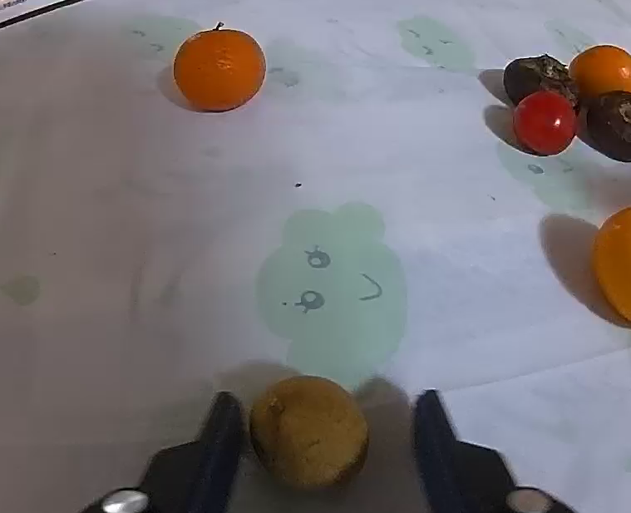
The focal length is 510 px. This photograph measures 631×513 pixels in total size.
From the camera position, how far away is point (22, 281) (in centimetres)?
14.9

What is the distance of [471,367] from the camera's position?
14.0cm

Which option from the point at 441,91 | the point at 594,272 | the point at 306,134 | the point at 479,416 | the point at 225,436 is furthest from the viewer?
the point at 441,91

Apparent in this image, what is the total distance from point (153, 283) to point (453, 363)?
9.3 cm

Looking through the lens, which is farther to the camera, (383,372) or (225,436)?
(383,372)

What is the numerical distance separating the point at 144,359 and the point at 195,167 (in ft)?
0.268

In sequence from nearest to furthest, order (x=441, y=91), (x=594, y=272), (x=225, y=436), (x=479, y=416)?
(x=225, y=436)
(x=479, y=416)
(x=594, y=272)
(x=441, y=91)

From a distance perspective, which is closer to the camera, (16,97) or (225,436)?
(225,436)

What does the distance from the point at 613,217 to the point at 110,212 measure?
17.5 cm

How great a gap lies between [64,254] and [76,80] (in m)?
0.121

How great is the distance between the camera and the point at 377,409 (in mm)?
130

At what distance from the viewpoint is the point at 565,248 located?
174 millimetres

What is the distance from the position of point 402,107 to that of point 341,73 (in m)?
0.038

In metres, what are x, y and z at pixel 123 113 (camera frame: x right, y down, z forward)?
(-0.085, -0.064, 0.211)

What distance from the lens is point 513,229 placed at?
0.178 metres

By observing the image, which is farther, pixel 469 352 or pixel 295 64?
pixel 295 64

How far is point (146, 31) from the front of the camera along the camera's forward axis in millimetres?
267

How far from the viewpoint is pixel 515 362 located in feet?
0.465

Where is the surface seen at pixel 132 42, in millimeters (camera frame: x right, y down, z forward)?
(-103, -120, 256)

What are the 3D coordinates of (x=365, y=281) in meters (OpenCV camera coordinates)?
(0.015, 0.008, 0.158)

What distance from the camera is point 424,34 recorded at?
28.2 cm

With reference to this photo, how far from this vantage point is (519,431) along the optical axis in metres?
0.127

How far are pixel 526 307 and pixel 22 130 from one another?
222mm
